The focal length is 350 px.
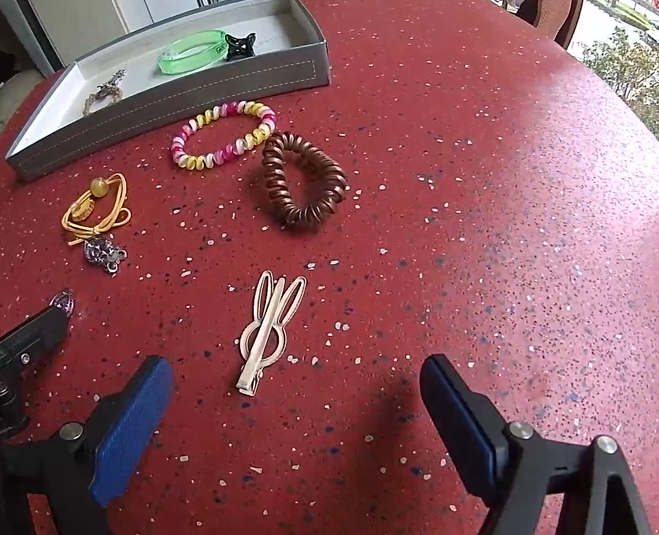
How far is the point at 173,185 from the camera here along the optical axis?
193 mm

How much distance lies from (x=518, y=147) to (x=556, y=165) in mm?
29

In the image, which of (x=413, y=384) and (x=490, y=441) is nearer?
(x=490, y=441)

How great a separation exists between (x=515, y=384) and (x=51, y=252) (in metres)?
0.275

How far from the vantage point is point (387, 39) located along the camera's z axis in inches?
10.81

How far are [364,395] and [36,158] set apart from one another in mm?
306

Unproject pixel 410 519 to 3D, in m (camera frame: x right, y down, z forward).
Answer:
(0.033, 0.093, 0.101)

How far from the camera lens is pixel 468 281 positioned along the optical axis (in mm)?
148

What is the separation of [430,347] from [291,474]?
74 millimetres

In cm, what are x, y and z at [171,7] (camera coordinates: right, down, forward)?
(-55.9, -98.2, 91.4)

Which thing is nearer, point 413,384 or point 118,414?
point 118,414

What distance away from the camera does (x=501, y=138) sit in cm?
19.4

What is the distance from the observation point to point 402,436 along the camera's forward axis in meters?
0.118

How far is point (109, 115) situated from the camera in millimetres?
200

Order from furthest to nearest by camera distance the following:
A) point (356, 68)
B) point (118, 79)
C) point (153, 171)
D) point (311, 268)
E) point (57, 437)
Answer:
1. point (118, 79)
2. point (356, 68)
3. point (153, 171)
4. point (311, 268)
5. point (57, 437)

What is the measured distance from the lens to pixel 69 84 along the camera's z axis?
289 mm

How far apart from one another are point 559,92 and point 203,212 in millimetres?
304

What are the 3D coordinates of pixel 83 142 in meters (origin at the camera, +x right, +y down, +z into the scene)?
(-0.194, -0.101, 0.211)

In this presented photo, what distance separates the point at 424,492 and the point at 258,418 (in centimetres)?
7.1

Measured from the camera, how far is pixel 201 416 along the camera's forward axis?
0.411 feet

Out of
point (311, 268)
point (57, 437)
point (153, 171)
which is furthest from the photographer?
point (153, 171)

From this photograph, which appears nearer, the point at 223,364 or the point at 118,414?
the point at 118,414

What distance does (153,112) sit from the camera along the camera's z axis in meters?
0.213
